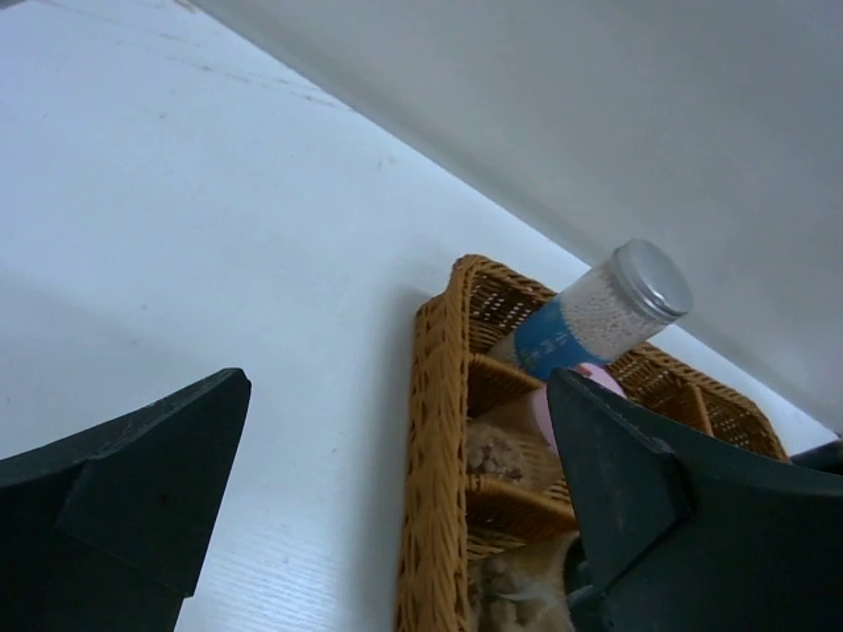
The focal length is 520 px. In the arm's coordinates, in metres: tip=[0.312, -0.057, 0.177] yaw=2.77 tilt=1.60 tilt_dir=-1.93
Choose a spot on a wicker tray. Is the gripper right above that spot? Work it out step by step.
Wicker tray: at (461, 516)
Spot straight below the gripper: (226, 541)
Error right in the picture ≈ 0.101 m
Error up in the picture ≈ 0.014 m
Picture right, in the arm's axes = (cos(yaw), sin(yaw)) = (cos(2.77), sin(2.77)) = (-0.932, 0.363)
Picture up, in the arm's axes = (-sin(yaw), cos(yaw)) = (-0.363, -0.932)
Move = error right * picture right + error up * picture up = 0.101 * (-0.932, 0.363) + 0.014 * (-0.363, -0.932) = (-0.099, 0.024) m
Target = tip + move = (0.312, -0.057) + (-0.099, 0.024) = (0.213, -0.033) m
Length of the move = sqrt((-0.099)^2 + 0.024^2) = 0.102 m
Lined up (within 0.02 m)? 0.102 >= 0.02, so no
